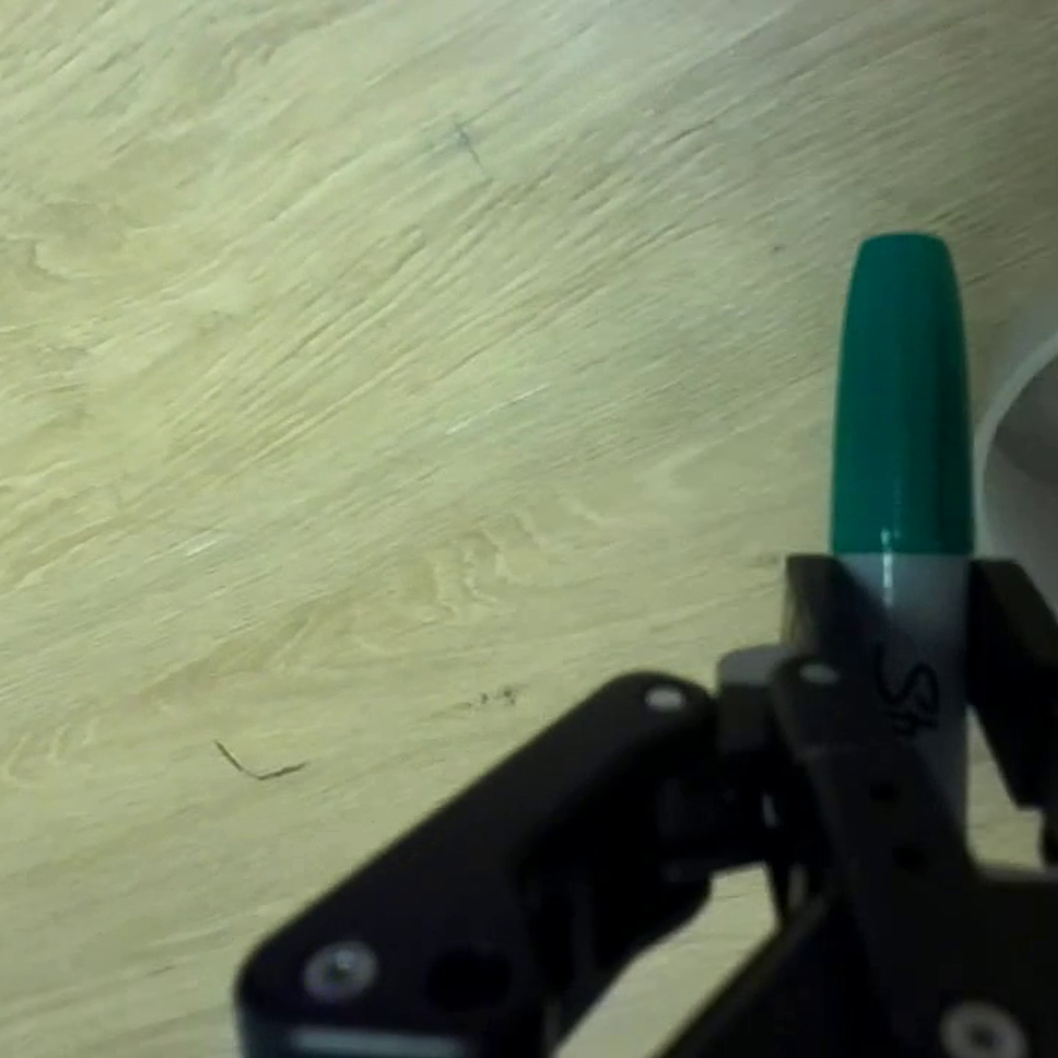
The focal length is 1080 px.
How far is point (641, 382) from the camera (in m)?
0.368
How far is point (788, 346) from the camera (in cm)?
35.7
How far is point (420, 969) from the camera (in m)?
0.082
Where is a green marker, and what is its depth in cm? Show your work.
Position in the image: (898, 460)
Opposite edges: (830, 523), (972, 523)
Apparent size = 972 - 830 = 142 px
Real size: about 2.2 cm
Depth = focal length * real size / apparent size = 1080 * 2.2 / 142 = 16.7 cm
